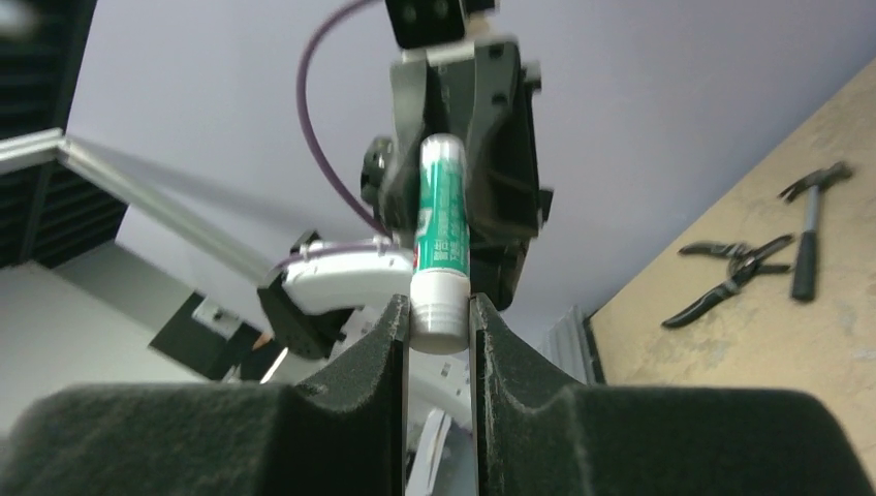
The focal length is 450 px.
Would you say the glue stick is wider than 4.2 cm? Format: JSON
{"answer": false}
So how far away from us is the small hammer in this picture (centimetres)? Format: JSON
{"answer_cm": 46.3}
